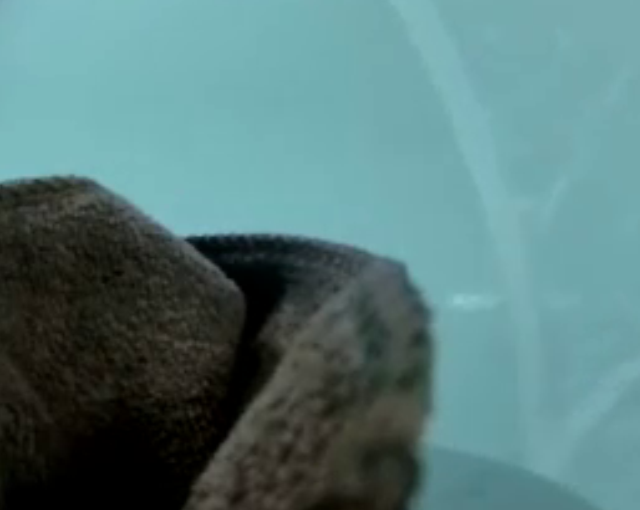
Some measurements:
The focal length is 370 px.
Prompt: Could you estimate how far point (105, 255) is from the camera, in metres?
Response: 0.067

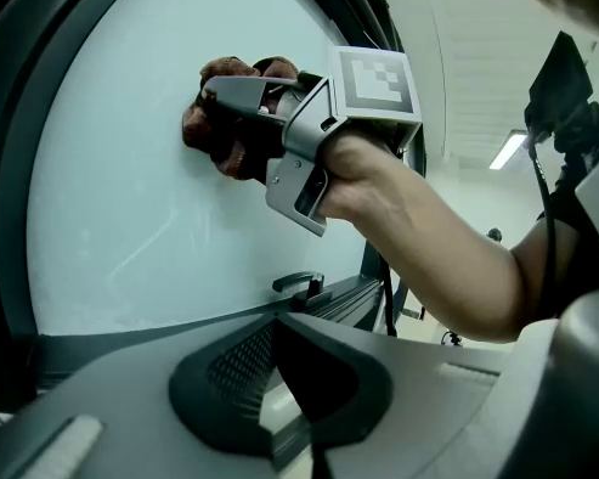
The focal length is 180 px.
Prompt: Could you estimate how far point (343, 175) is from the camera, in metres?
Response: 0.138

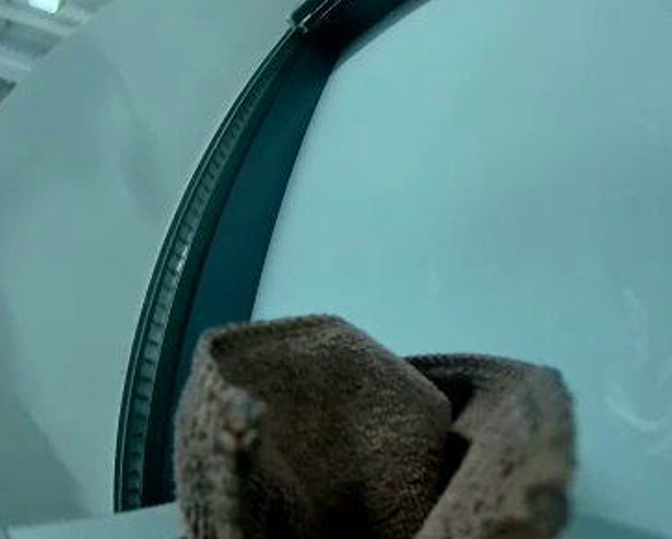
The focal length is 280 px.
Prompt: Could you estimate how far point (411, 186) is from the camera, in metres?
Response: 0.161

